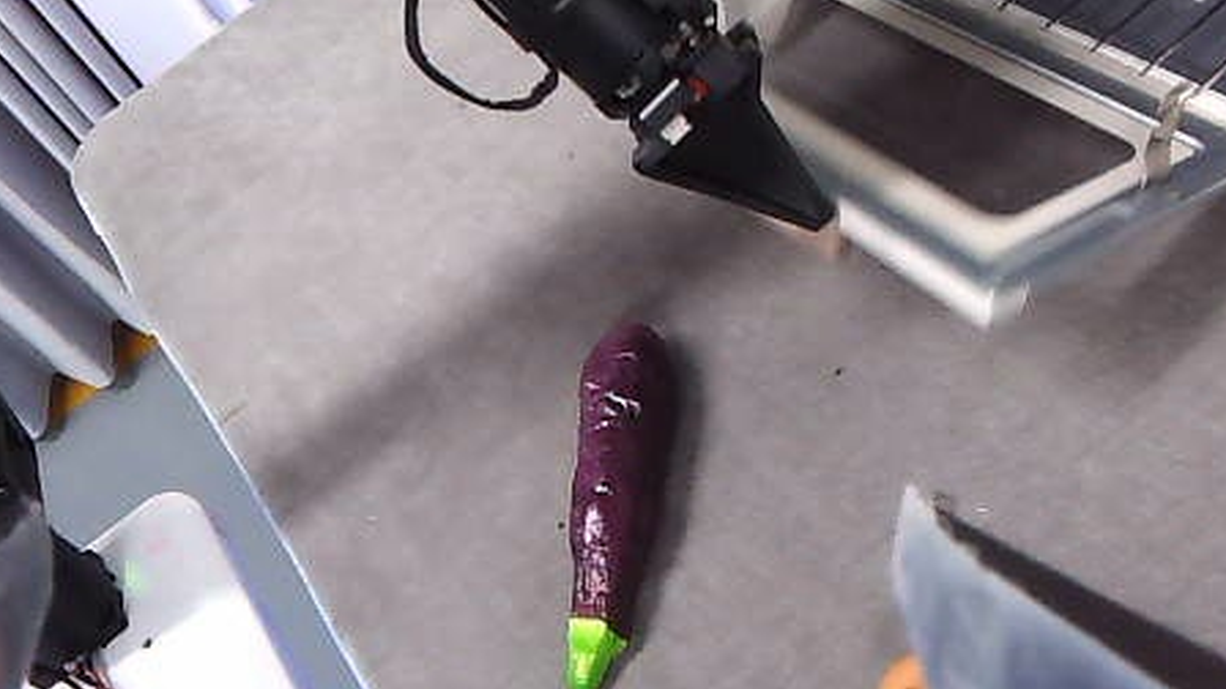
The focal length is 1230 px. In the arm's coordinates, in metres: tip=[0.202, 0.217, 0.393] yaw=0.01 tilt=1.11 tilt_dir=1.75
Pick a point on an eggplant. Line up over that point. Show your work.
Eggplant: at (611, 498)
Where the gripper would land: below the image
Gap right in the image ≈ -0.059 m
Gap up in the image ≈ 0.222 m
Image right, in the arm's axes = (cos(yaw), sin(yaw)) = (cos(0.01), sin(0.01)) = (1.000, 0.010)
Image up, in the arm's axes = (-sin(yaw), cos(yaw)) = (-0.010, 1.000)
Move = gap right × image right + gap up × image up = -0.059 × (1.000, 0.010) + 0.222 × (-0.010, 1.000) = (-0.061, 0.221) m
Goal = tip + move = (0.202, 0.217) + (-0.061, 0.221) = (0.141, 0.438) m
Distance to move = √((-0.061)² + 0.221²) = 0.229 m
Already lined up (within 0.02 m)? 0.229 ≥ 0.02, so no
